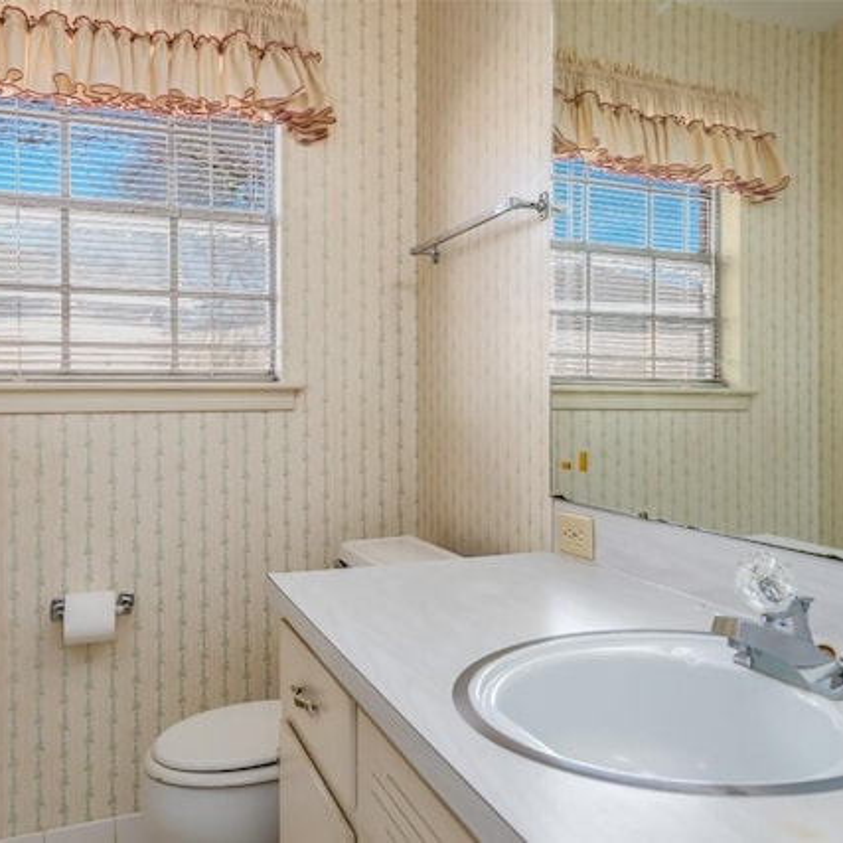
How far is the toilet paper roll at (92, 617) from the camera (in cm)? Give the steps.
Edges: (62, 617), (116, 617)
True size ≈ 13.3 cm
Size in pixels = 116 - 62 = 54 px
Focal length ≈ 830 px
Depth = focal length * true size / size in pixels = 830 * 13.3 / 54 = 204.4 cm
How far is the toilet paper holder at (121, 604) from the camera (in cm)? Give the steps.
Edges: (49, 610), (135, 602)
True size ≈ 21.8 cm
Size in pixels = sqrt((135 - 49)^2 + (610 - 602)^2) = 86 px
Depth = focal length * true size / size in pixels = 830 * 21.8 / 86 = 210.4 cm
